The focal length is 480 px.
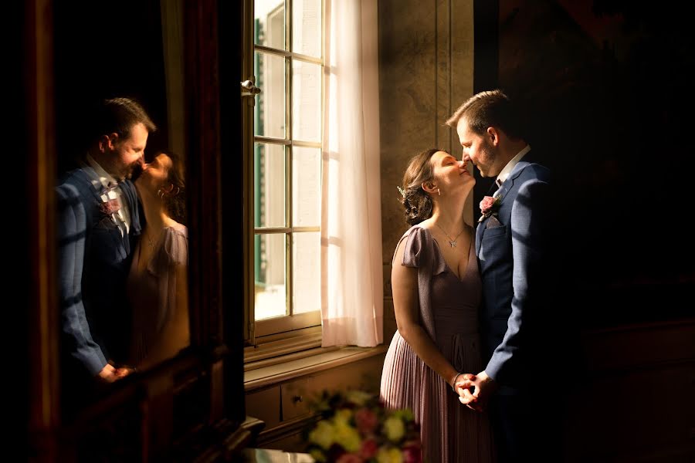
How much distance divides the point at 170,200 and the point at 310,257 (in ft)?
4.52

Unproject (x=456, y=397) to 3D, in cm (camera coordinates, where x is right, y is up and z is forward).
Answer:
(42, -63, 184)

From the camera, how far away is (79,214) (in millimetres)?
829

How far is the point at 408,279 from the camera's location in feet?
6.13

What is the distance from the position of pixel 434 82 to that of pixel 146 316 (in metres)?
1.99

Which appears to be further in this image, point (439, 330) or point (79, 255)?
point (439, 330)

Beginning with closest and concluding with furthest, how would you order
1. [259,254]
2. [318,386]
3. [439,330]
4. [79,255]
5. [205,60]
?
[79,255] → [205,60] → [439,330] → [318,386] → [259,254]

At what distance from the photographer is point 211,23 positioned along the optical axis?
125 cm

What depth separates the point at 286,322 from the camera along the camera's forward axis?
2.38m

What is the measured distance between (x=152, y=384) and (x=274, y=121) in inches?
65.3

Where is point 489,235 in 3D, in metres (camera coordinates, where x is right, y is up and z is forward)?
(0.54, -0.02, 1.84)

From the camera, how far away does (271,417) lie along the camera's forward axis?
210 centimetres

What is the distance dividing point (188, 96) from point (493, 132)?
4.12ft

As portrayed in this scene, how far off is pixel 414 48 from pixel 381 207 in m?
0.87

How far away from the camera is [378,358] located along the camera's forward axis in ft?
8.30

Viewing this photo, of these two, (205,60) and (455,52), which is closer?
(205,60)

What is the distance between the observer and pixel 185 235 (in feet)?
3.98

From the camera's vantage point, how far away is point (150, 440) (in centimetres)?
100

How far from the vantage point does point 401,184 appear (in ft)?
8.46

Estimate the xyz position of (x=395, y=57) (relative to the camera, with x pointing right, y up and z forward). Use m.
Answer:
(0.26, 0.95, 2.63)

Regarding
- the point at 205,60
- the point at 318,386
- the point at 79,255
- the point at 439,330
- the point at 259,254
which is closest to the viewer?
the point at 79,255

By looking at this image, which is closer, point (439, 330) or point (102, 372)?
point (102, 372)

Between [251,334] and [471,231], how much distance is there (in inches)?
42.2
